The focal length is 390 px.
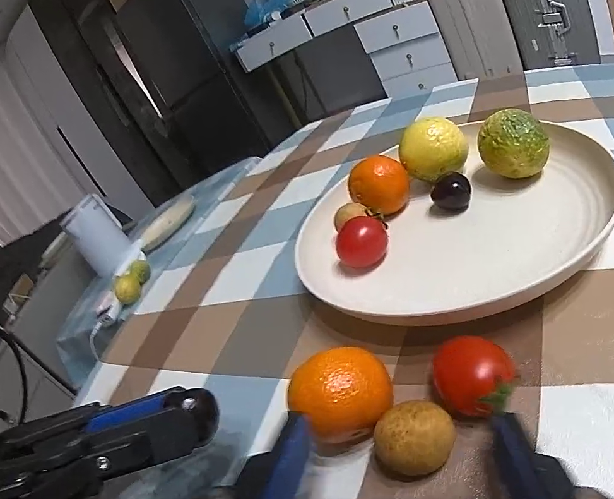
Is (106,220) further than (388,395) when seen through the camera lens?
Yes

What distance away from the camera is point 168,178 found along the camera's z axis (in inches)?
111.89

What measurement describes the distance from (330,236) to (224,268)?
0.428 feet

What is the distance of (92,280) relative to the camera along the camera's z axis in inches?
46.71

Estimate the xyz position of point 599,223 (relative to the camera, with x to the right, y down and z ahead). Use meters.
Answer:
(0.142, -0.020, 0.153)

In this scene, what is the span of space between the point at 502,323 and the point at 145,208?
11.179 feet

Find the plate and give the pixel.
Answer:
(541, 270)

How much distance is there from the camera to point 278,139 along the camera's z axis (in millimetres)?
2244

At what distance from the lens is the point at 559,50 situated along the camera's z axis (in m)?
1.241

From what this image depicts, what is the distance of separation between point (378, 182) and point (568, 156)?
0.417 ft

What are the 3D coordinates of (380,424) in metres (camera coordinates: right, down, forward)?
(0.024, 0.060, 0.121)

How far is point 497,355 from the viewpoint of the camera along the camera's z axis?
118mm

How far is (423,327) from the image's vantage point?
174mm

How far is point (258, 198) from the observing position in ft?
1.508

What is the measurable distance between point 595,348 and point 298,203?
300 millimetres

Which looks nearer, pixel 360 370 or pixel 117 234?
pixel 360 370

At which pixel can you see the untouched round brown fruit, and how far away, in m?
(414, 437), 0.110 m

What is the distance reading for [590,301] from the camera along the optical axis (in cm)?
13.4

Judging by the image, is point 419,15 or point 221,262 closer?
point 221,262
